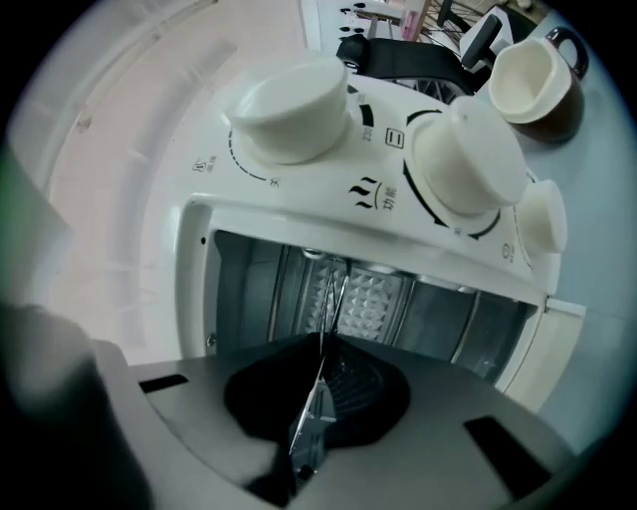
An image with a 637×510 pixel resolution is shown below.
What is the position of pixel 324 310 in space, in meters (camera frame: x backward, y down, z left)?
(-0.307, 0.105, -0.006)

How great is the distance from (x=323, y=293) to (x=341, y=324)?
0.08 metres

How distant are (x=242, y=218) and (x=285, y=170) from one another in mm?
23

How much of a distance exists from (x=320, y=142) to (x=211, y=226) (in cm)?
5.3

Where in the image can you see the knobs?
(468, 159)

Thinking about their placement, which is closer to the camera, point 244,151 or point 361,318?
point 244,151

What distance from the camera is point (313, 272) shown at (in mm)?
304

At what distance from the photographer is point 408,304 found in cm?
27.4

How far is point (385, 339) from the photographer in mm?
299

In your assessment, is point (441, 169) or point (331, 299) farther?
point (331, 299)

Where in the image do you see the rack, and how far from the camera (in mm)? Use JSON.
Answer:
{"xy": [328, 289], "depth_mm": 304}

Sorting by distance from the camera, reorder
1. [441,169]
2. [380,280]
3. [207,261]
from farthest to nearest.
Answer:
[380,280]
[207,261]
[441,169]

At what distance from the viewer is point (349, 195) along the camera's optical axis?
4.3 cm

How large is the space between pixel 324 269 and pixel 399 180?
10.45 inches

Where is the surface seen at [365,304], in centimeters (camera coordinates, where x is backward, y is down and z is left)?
(-30.3, 9.3, -9.2)

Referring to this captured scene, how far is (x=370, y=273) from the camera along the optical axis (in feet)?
0.98

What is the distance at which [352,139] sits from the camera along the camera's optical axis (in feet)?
0.13

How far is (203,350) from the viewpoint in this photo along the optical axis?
0.196 feet

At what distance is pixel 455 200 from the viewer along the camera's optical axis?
37mm
